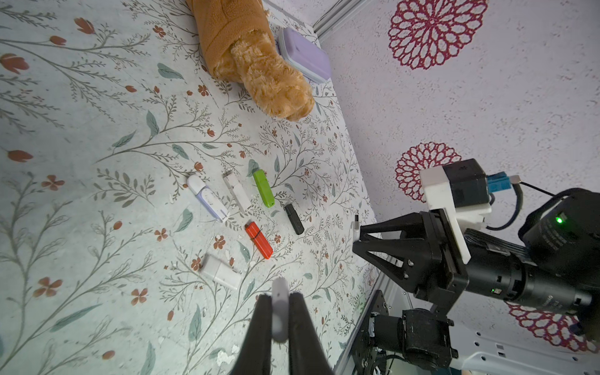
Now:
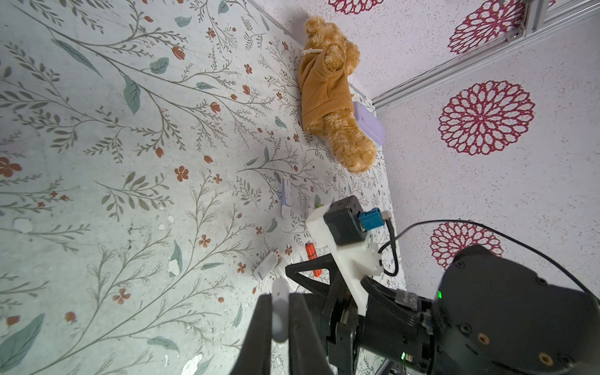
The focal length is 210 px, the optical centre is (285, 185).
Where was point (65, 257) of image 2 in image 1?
out of view
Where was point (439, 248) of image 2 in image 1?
[404, 179]
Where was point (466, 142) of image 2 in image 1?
[419, 55]
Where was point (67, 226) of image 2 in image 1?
out of view
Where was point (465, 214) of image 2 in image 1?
[426, 137]
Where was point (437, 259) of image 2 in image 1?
[404, 189]
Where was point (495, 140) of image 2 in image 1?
[449, 44]
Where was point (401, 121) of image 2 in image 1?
[348, 46]
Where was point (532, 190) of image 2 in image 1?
[489, 94]
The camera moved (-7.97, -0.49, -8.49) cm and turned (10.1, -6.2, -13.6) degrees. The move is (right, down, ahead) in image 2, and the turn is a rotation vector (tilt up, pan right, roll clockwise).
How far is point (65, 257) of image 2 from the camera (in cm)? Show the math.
Same point in image 1: out of view, so can't triangulate
Estimated depth ≈ 17.0 cm
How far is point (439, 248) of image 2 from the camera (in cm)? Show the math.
Same point in image 1: (404, 179)
Lens distortion: small
Corrected for the turn = (404, 179) rotated by (-10.1, 6.2, 13.6) degrees = (433, 251)
Shift in x = 433 − 439 = -6 px, too small to triangulate
Estimated depth ≈ 71.5 cm
